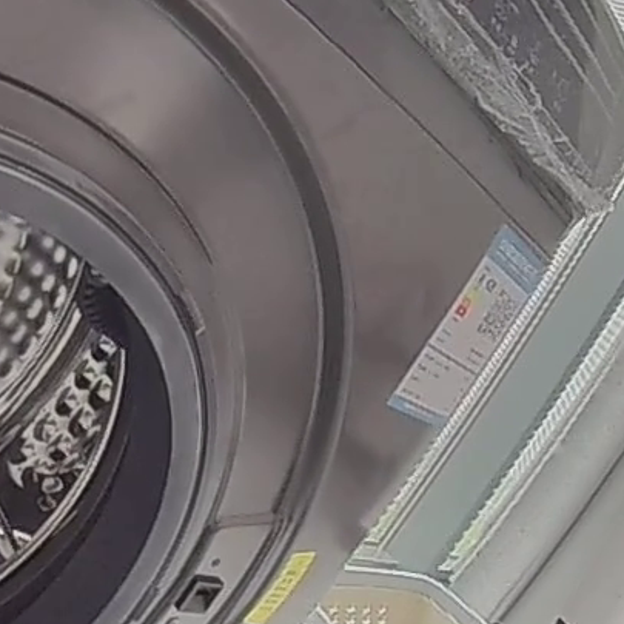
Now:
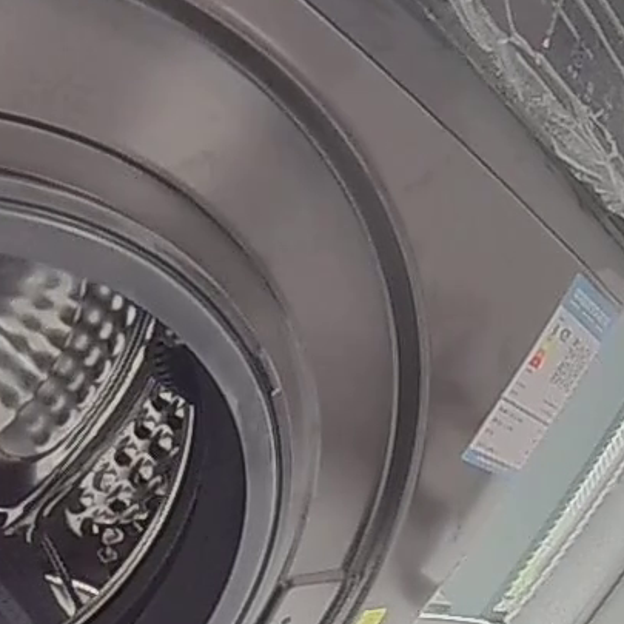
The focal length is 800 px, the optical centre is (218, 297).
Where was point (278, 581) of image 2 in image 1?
[206, 523]
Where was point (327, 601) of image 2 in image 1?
[257, 544]
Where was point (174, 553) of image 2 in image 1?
[106, 497]
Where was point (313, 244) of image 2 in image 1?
[237, 186]
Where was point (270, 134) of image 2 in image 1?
[193, 78]
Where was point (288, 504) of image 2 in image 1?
[214, 445]
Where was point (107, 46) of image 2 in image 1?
out of view
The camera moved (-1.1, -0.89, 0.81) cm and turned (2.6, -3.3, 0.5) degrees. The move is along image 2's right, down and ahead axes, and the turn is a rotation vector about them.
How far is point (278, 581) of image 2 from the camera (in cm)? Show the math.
Match in image 1: (206, 523)
Lens distortion: too large to triangulate
Estimated depth ≈ 38.1 cm
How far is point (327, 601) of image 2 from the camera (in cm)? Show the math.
Match in image 1: (257, 544)
Lens distortion: too large to triangulate
Estimated depth ≈ 40.1 cm
